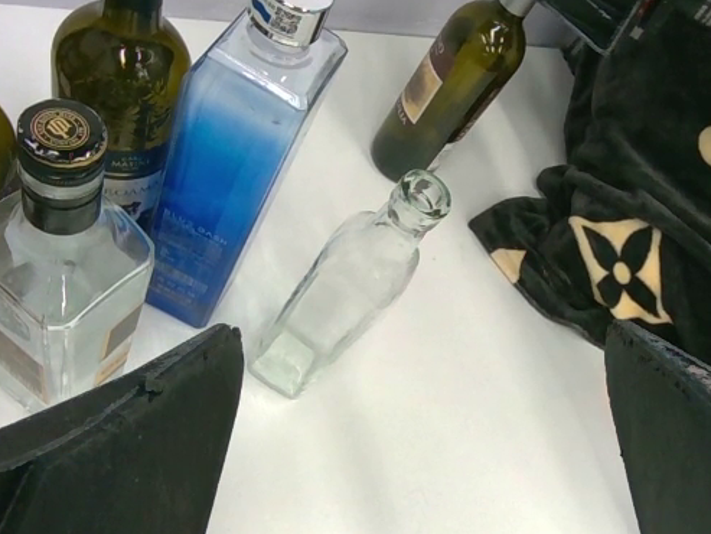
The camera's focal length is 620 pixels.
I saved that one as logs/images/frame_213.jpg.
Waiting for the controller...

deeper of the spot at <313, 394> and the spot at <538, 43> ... the spot at <538, 43>
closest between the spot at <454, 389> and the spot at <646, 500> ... the spot at <646, 500>
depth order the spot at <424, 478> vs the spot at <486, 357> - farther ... the spot at <486, 357>
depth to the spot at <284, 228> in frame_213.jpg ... 58.7cm
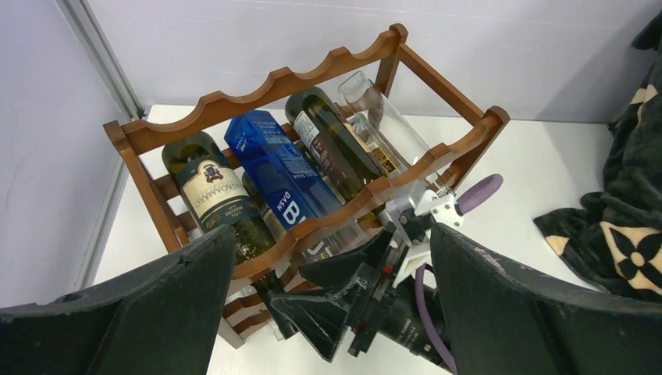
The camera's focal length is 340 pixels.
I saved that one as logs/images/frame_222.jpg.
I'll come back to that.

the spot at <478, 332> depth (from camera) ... 9.8cm
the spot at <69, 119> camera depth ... 54.0cm
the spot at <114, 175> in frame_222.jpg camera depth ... 64.9cm
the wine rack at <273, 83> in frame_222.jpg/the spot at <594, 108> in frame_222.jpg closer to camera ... the wine rack at <273, 83> in frame_222.jpg
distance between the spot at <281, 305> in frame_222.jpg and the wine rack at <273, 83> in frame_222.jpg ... 26.8cm
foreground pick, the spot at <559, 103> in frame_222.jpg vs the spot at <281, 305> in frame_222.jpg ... the spot at <281, 305> in frame_222.jpg
